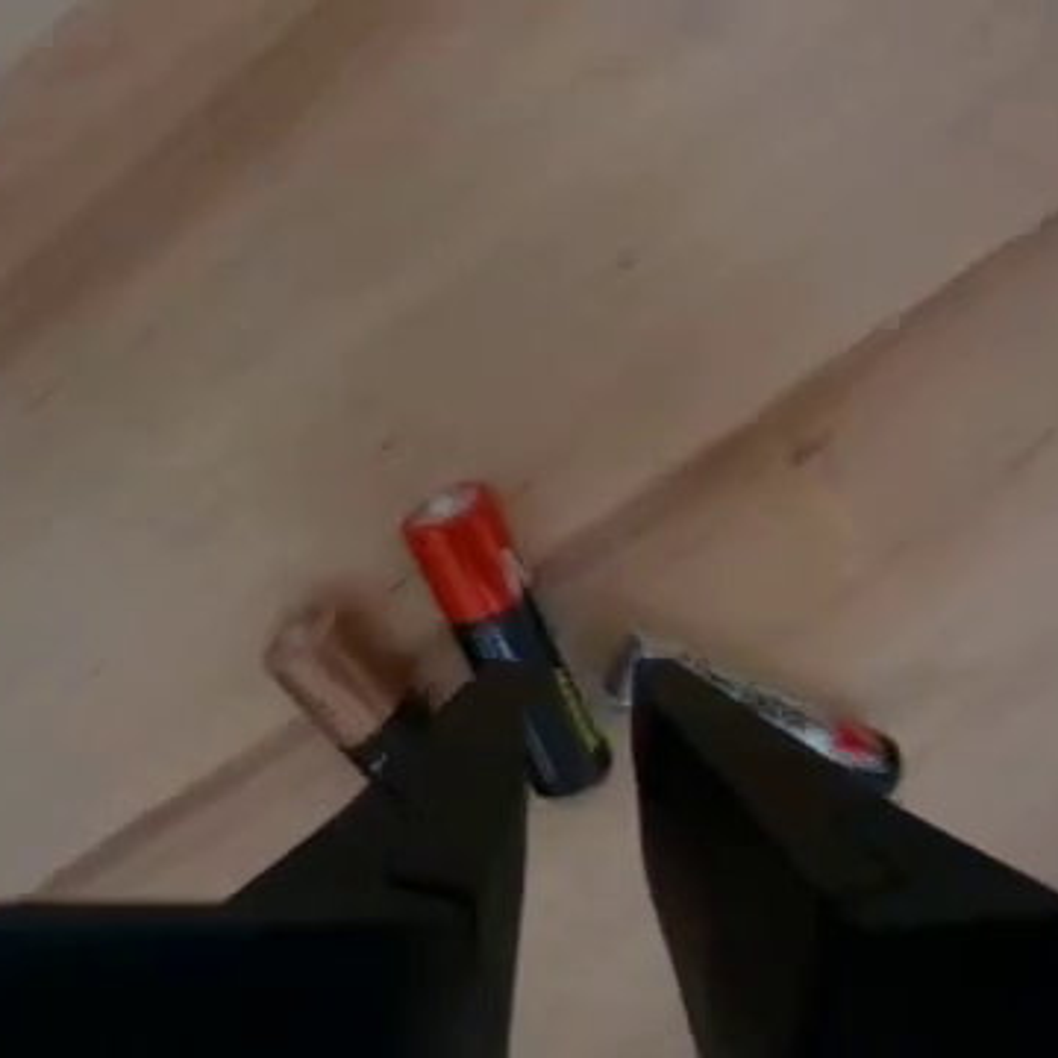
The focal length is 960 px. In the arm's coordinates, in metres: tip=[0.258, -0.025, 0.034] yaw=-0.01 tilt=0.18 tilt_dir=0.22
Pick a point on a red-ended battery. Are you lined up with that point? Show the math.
Red-ended battery: at (459, 539)
Spot straight below the gripper: (525, 620)
Error right in the picture ≈ -0.008 m
Error up in the picture ≈ 0.012 m
Picture right, in the arm's axes = (cos(yaw), sin(yaw)) = (cos(-0.01), sin(-0.01)) = (1.000, -0.010)
Picture up, in the arm's axes = (-sin(yaw), cos(yaw)) = (0.010, 1.000)
Move = error right × picture right + error up × picture up = -0.008 × (1.000, -0.010) + 0.012 × (0.010, 1.000) = (-0.008, 0.012) m
Goal = tip + move = (0.258, -0.025) + (-0.008, 0.012) = (0.250, -0.013) m
Distance to move = √((-0.008)² + 0.012²) = 0.014 m
Lined up (within 0.02 m)? 0.014 < 0.02, so yes
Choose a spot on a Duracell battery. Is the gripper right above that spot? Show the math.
Duracell battery: at (342, 677)
Spot straight below the gripper: (525, 620)
Error right in the picture ≈ -0.025 m
Error up in the picture ≈ -0.011 m
Picture right, in the arm's axes = (cos(yaw), sin(yaw)) = (cos(-0.01), sin(-0.01)) = (1.000, -0.010)
Picture up, in the arm's axes = (-sin(yaw), cos(yaw)) = (0.010, 1.000)
Move = error right × picture right + error up × picture up = -0.025 × (1.000, -0.010) + (-0.011) × (0.010, 1.000) = (-0.025, -0.011) m
Goal = tip + move = (0.258, -0.025) + (-0.025, -0.011) = (0.233, -0.036) m
Distance to move = √((-0.025)² + (-0.011)²) = 0.027 m
Lined up (within 0.02 m)? 0.027 ≥ 0.02, so no
